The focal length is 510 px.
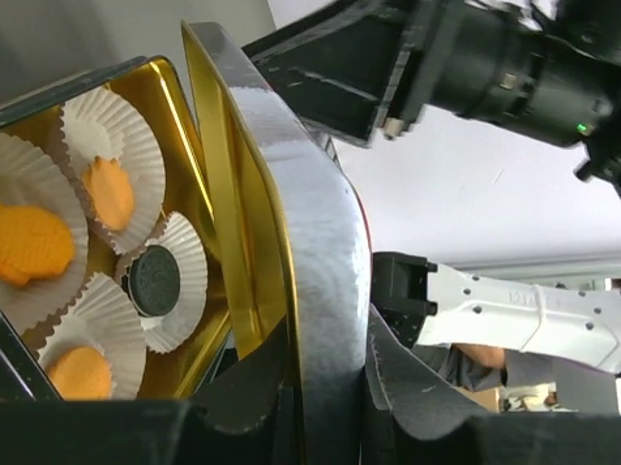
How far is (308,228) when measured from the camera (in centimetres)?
8.7

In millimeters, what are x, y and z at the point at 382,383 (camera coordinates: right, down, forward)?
(12, 26, 85)

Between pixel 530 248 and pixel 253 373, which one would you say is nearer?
pixel 253 373

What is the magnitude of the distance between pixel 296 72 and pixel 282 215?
18.0 cm

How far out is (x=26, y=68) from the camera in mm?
270

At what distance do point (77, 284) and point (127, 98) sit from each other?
114 millimetres

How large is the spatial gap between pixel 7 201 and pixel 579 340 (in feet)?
1.463

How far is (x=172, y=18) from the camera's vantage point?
15.85 inches

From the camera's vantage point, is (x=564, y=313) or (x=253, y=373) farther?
(x=564, y=313)

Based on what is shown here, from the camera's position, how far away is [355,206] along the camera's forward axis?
92 mm

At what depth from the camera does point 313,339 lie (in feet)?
0.293

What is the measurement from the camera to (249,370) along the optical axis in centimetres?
9.2

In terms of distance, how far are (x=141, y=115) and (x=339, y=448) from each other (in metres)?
0.266

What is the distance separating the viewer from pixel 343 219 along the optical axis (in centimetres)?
8.9

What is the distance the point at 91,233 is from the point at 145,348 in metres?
0.074

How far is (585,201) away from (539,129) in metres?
0.513

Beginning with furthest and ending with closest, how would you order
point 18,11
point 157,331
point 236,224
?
point 157,331
point 18,11
point 236,224

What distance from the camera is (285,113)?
0.371ft

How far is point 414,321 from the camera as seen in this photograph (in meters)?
0.445

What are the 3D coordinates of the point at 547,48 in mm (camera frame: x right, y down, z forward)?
(123, -96, 262)

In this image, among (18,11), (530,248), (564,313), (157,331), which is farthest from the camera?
(530,248)

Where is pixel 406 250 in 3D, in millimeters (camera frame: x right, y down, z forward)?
(161, 31, 853)

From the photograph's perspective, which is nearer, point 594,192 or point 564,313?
point 564,313
